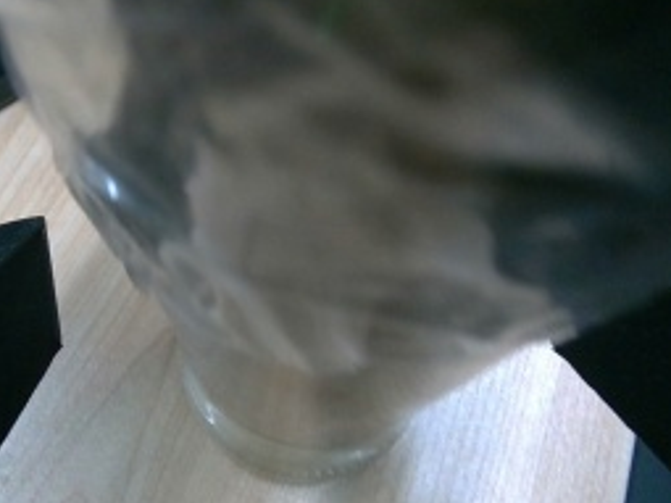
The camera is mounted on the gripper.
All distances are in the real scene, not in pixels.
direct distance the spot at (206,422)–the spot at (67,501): 0.040 m.
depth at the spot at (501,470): 0.156 m.
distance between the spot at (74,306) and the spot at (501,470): 0.125 m.
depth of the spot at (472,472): 0.155 m.
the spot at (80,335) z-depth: 0.155 m.
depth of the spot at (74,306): 0.158 m.
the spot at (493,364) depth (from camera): 0.164 m.
